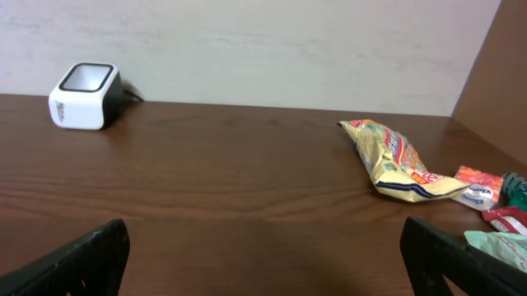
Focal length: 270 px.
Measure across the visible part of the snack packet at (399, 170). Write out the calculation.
Real size ≈ 18.5 cm
Edge pixels: (342, 128), (437, 198)
Size in pixels = √((437 - 342)² + (198 - 128)²) = 118 px
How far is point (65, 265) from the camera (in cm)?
6.9
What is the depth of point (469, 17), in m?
0.537
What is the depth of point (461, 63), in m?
0.584
